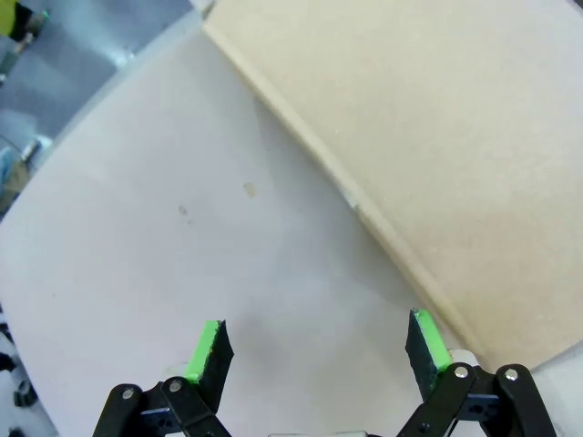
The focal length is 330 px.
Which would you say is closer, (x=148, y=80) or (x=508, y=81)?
(x=508, y=81)

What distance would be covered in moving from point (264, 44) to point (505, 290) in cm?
15.2

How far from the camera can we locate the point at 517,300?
105 millimetres

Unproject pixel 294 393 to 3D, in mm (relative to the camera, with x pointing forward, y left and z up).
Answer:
(229, -2, -129)

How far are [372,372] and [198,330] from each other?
0.455 feet

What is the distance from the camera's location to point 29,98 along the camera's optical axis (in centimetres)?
155.3

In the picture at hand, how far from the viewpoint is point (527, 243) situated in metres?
0.10

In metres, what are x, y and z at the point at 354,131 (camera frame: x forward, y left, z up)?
(0.130, -0.026, 0.038)

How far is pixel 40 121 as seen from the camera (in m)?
1.49

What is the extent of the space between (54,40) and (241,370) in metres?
2.44

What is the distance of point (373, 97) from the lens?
123 millimetres

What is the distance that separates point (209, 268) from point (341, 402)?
14.6cm

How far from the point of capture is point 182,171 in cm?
26.7

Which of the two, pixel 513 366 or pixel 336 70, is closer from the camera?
pixel 513 366

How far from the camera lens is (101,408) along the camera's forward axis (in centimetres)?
26.3

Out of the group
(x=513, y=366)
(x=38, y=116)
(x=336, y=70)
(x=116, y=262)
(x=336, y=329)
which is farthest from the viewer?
(x=38, y=116)

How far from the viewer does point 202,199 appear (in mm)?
260

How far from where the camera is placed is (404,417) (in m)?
0.21

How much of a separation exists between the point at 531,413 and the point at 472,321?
54mm

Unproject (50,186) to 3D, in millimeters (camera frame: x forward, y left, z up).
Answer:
(302, 272, 42)

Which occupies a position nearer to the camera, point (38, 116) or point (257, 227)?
point (257, 227)

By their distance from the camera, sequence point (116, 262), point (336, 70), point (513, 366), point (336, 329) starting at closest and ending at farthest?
point (513, 366) < point (336, 70) < point (336, 329) < point (116, 262)

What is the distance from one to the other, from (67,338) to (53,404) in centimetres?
10.9
